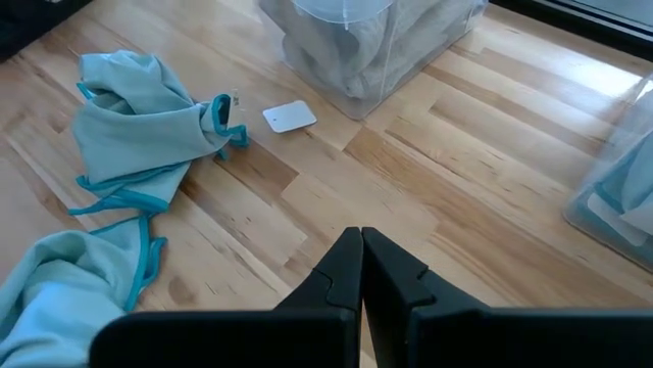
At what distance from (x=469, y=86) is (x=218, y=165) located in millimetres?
282

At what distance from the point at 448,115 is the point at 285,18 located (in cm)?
18.8

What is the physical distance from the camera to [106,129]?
28.5 centimetres

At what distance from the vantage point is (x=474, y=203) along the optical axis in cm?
30.3

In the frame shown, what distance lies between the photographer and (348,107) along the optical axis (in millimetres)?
358

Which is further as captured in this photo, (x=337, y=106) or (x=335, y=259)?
(x=337, y=106)

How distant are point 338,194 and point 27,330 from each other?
0.26m

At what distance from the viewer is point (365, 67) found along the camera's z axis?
295mm

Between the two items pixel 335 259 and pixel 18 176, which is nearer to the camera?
pixel 335 259

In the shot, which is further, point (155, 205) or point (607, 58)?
point (607, 58)

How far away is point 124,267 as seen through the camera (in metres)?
0.29

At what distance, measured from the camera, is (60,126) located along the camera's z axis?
393 millimetres

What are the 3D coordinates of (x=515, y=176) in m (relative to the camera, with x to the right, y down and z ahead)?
(0.172, -0.009, 0.310)

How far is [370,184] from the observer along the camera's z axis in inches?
12.65

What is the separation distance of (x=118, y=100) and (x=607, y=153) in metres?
0.45

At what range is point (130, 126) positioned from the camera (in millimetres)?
285

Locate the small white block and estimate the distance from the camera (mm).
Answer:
[291,115], 363 mm

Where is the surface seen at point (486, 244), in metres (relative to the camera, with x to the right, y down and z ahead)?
(0.133, 0.051, 0.287)
